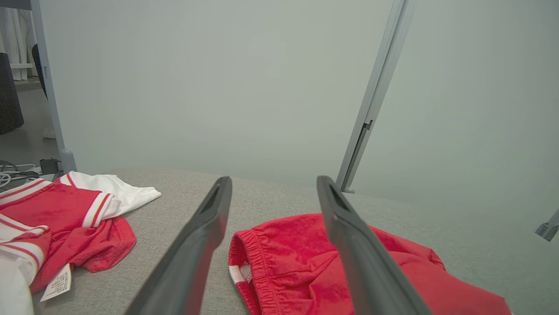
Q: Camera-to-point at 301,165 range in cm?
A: around 77.3 cm
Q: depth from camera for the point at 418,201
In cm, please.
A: around 86.0 cm
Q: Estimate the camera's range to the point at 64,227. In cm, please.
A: around 24.1 cm
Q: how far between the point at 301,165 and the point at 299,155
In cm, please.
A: around 4.1 cm
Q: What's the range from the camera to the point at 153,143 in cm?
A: around 71.4 cm
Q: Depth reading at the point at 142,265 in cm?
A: around 23.7 cm
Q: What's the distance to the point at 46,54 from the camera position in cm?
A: around 58.3 cm
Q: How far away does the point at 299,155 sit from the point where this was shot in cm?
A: around 75.6 cm
